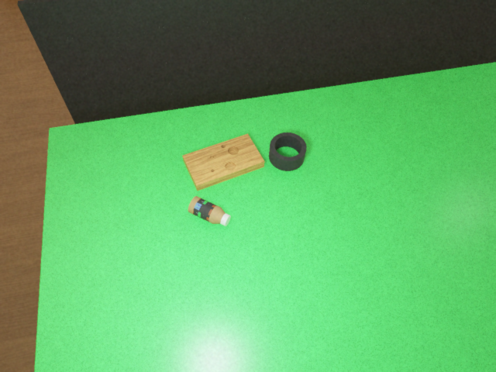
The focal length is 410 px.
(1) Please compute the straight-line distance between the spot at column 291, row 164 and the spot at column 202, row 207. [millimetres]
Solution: 277 mm
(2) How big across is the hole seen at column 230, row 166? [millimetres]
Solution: 29 mm
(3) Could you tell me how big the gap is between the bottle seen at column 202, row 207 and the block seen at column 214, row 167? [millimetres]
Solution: 36 mm
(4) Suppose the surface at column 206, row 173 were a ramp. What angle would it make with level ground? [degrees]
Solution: 0°
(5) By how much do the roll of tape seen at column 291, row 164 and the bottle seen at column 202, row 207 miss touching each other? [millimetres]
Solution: 211 mm
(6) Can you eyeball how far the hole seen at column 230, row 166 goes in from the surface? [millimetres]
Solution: 9 mm
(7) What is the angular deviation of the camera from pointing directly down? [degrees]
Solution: 34°
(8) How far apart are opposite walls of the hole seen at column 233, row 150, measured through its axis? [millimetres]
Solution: 30 mm
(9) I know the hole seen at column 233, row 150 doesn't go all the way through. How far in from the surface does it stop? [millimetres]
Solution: 17 mm
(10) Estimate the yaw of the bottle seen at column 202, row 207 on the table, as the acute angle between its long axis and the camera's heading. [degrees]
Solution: 64°
